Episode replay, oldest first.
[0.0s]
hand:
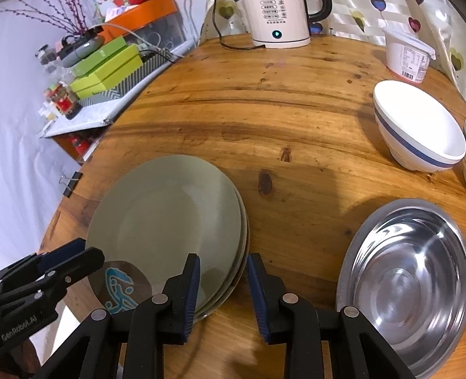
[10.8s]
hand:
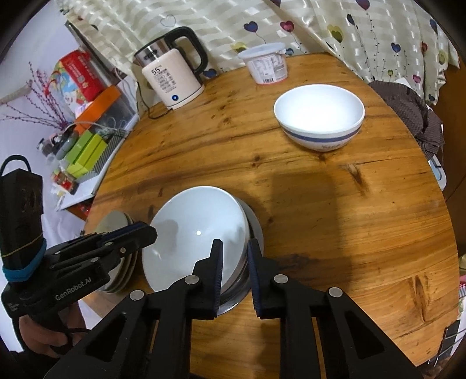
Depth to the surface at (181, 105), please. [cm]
48.4 centimetres.
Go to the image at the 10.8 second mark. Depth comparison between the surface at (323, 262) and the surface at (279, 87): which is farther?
The surface at (279, 87).
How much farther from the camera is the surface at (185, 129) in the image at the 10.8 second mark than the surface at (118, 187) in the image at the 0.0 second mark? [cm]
20.7 centimetres.
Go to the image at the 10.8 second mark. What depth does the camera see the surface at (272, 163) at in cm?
23.2 centimetres.
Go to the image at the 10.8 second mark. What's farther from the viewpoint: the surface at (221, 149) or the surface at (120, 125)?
The surface at (120, 125).
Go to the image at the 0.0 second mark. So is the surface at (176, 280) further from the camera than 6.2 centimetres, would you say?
Yes.
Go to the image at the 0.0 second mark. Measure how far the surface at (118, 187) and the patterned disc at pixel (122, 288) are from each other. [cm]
9.8 centimetres.
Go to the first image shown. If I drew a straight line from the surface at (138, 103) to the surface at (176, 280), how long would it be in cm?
39.3 centimetres.
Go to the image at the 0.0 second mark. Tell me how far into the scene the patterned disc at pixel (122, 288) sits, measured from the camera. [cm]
12.9 centimetres.
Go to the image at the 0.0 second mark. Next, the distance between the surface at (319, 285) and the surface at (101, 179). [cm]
30.4 centimetres.
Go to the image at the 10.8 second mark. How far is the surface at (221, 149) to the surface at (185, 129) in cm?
15.5 centimetres.
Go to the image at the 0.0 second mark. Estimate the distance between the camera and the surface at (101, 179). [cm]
25.9 centimetres.
